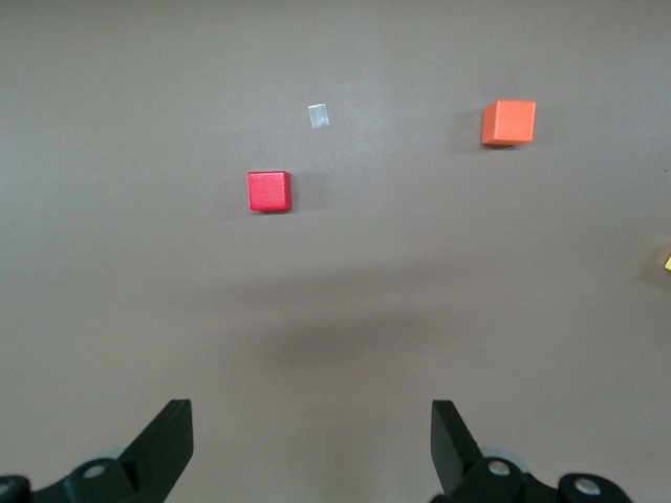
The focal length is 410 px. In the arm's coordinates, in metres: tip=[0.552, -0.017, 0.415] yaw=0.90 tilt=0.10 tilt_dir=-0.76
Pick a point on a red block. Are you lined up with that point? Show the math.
Red block: pixel (268, 188)
Going straight down, the gripper lands at: (334, 244)
Gap right in the picture ≈ -0.082 m
Gap up in the picture ≈ 0.083 m
Picture right, in the arm's axes = (cos(yaw), sin(yaw)) = (cos(0.90), sin(0.90)) = (0.622, 0.783)
Picture up, in the arm's axes = (-sin(yaw), cos(yaw)) = (-0.783, 0.622)
Move = gap right · picture right + gap up · picture up = -0.082 · (0.622, 0.783) + 0.083 · (-0.783, 0.622) = (-0.116, -0.013) m
Target = tip + move = (0.552, -0.017) + (-0.116, -0.013) = (0.436, -0.030) m
Distance to move = √((-0.116)² + (-0.013)²) = 0.117 m
Lined up (within 0.02 m)? 0.117 ≥ 0.02, so no
